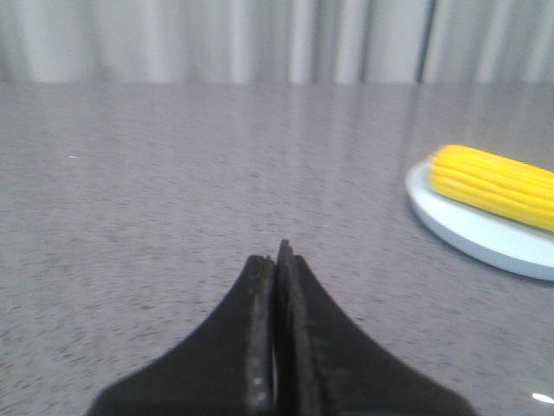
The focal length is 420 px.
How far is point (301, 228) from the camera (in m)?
0.358
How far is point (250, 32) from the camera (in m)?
0.698
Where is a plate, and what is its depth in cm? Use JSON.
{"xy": [520, 249], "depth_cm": 34.3}
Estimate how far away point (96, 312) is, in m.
0.265
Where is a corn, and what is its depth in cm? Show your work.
Location: (511, 188)
Endpoints: (487, 210), (503, 157)
Size in the image = √((503 − 487)² + (210 − 157)²) = 55 px
Actual size ≈ 4.9 cm
Depth = focal length × actual size / size in the image = 420 × 4.9 / 55 = 37.4 cm
